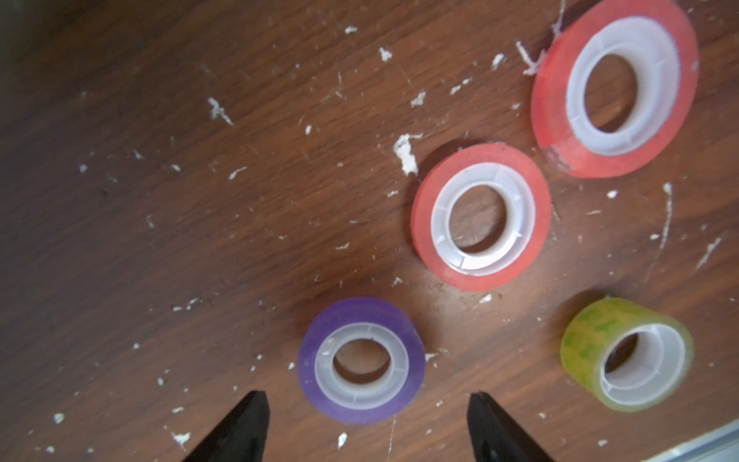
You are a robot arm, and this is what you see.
(1) Find the true width of the purple tape roll near column 363, row 316. Report lengths in centimetres. Digits only.
Solution: 5.3
(2) what's the real distance the yellow roll near column 629, row 389 to the purple tape roll near column 363, row 316
Report lengths in centimetres. Digits only.
Solution: 12.0
(3) Checking: how far is the yellow roll near column 629, row 389 from my camera right now? Report lengths in centimetres. Digits only.
Solution: 11.2
